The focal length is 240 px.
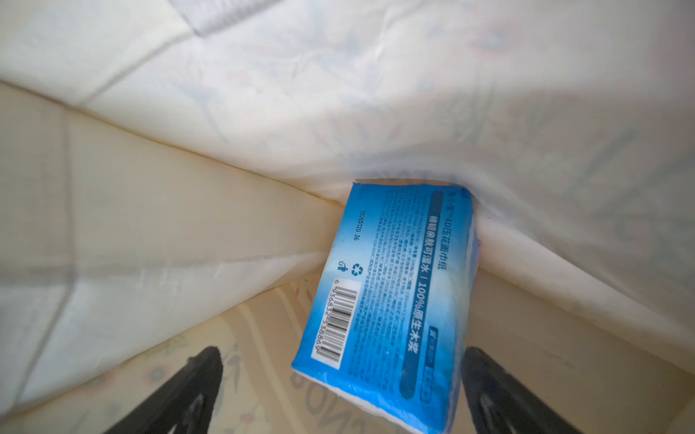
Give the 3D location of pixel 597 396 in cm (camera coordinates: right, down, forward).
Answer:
(19.8, 12.7, 18.6)

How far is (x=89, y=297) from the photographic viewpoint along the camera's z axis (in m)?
0.08

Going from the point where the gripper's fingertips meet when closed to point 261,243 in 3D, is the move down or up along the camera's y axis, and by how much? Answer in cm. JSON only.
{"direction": "up", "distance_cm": 3.6}

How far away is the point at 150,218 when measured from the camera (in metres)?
0.10

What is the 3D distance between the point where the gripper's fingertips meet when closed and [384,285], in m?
0.06

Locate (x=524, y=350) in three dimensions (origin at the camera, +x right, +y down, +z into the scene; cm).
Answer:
(16.5, 10.9, 21.6)

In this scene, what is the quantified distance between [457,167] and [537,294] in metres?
0.16

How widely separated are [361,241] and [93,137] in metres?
0.14

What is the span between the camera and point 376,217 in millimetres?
168

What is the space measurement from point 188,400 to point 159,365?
0.215 ft

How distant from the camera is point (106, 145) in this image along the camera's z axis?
93 millimetres

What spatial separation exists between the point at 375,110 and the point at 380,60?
2.2 cm

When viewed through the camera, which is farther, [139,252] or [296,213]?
[296,213]

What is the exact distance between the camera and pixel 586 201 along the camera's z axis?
0.09 meters

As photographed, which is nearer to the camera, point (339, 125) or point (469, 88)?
point (469, 88)

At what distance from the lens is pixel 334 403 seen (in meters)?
0.21

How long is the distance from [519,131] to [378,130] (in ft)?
0.17

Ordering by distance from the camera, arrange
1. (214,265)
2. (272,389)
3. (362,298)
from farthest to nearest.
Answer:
(272,389) → (362,298) → (214,265)

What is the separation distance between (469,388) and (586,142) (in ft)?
0.28

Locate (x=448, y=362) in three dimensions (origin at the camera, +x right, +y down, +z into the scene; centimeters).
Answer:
(5.5, 6.8, 12.3)

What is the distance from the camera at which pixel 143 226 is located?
95mm

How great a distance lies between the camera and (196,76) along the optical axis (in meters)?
0.07

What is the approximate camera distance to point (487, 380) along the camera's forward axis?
78mm

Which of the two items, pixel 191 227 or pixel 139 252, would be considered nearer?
pixel 139 252

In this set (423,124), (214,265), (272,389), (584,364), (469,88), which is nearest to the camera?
(469,88)

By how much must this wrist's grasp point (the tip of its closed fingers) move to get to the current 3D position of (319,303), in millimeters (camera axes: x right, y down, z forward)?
(-13, 0, 61)

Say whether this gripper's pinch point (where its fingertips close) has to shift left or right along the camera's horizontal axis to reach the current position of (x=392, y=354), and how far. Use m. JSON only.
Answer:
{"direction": "right", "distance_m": 0.027}
